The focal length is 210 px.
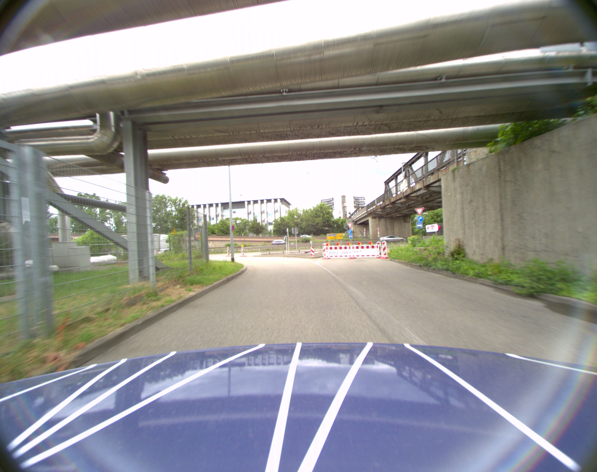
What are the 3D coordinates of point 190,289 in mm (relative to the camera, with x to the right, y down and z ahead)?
(-3402, 1588, 6547)

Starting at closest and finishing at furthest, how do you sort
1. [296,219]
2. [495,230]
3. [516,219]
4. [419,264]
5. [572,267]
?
[572,267]
[516,219]
[495,230]
[419,264]
[296,219]

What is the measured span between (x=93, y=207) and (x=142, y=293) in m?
2.35

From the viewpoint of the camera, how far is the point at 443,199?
391 inches

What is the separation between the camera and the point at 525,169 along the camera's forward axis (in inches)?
241

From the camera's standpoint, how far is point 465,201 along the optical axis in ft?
27.7

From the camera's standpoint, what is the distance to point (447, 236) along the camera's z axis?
965 cm

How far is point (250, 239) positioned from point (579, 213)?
5531 cm

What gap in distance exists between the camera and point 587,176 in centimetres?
481

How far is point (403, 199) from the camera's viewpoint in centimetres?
2447

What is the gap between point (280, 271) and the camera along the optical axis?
1136 cm

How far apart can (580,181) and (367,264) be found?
9.62 m

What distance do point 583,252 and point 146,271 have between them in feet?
34.2

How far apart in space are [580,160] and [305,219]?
65724 mm

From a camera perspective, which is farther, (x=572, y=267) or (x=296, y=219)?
(x=296, y=219)

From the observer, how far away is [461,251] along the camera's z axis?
8.79m

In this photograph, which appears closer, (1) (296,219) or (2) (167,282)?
(2) (167,282)

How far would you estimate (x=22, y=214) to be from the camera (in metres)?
2.63

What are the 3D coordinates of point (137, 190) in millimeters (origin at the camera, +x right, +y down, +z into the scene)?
(-4629, -1354, 5985)

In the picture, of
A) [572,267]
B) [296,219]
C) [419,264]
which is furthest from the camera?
[296,219]

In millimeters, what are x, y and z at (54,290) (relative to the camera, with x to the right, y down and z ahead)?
(-7005, 1496, 6000)

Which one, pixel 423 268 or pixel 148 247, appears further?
pixel 423 268

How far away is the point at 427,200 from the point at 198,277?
2513 centimetres
